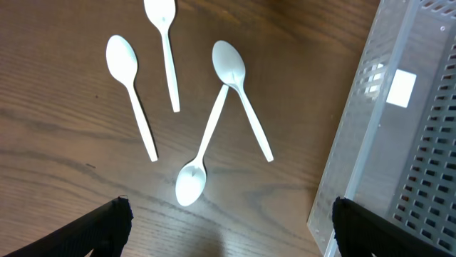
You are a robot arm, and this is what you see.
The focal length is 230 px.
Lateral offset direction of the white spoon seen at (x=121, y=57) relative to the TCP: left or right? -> left
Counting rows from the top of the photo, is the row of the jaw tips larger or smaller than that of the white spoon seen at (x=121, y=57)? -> larger
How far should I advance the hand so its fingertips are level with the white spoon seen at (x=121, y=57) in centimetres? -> 23.1cm
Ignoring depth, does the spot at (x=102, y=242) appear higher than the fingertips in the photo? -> no
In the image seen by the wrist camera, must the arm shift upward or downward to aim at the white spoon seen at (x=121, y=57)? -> up
